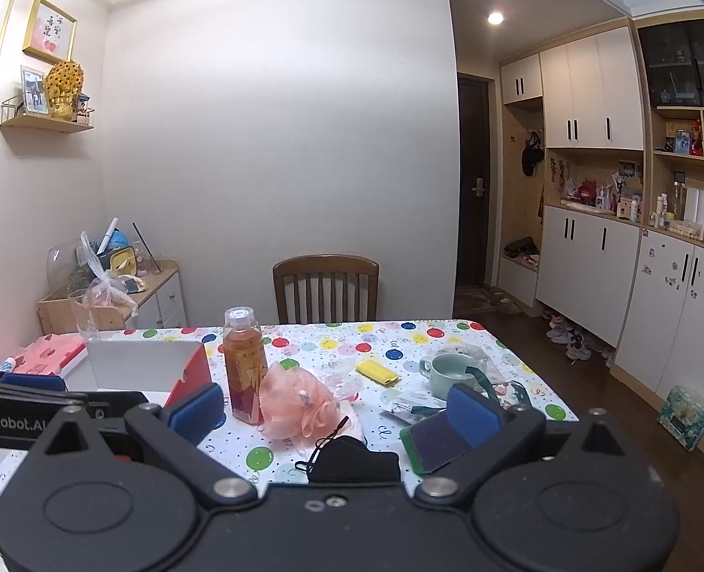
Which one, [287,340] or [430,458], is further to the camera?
[287,340]

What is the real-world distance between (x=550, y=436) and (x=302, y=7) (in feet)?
5.59

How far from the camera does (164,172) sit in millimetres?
1304

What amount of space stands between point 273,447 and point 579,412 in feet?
5.86

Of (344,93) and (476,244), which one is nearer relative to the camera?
(344,93)

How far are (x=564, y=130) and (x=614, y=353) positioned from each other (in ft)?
5.32

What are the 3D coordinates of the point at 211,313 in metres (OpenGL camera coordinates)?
(-0.641, -0.121, -1.523)

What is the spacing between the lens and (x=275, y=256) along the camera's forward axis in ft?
4.92

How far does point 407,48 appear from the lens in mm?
1311

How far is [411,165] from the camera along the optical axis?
1.48 metres

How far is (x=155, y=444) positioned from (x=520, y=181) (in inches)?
140.35

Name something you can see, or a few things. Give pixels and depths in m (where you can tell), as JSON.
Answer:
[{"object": "pale green mug", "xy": [447, 377]}, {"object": "green-backed scrubbing sponge", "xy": [435, 440], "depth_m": 0.427}, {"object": "orange drink bottle", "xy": [244, 365], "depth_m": 0.493}, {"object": "empty red cardboard box", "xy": [190, 377], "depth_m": 0.493}, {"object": "pink mesh bath pouf", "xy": [298, 400]}, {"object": "yellow sponge", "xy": [377, 372], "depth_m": 0.658}]

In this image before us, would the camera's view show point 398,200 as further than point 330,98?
Yes

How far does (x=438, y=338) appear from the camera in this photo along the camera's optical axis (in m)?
0.82

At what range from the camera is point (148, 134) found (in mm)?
1238

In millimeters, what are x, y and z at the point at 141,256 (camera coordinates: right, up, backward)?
(-881, 134, -1293)

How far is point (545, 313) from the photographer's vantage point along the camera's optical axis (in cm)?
267.1

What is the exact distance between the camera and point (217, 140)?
131.1 cm
